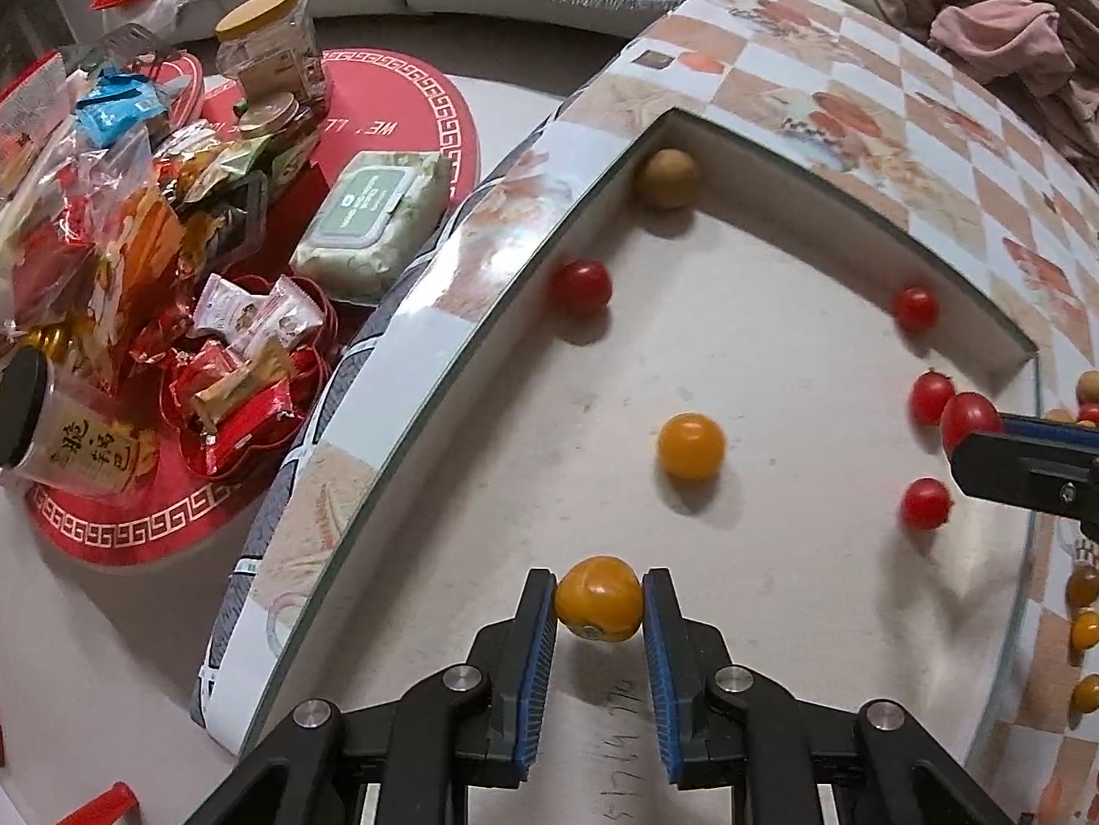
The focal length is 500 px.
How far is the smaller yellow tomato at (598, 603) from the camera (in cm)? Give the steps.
Actual size ≈ 2.0 cm
Endpoints: (598, 556), (598, 640)
Size in pixels = 640 - 556 = 84 px
Distance from the camera = focal length × actual size / size in pixels = 500 × 2.0 / 84 = 11.9 cm
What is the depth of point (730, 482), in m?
0.159
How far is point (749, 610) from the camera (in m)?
0.147
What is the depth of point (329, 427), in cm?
15.8
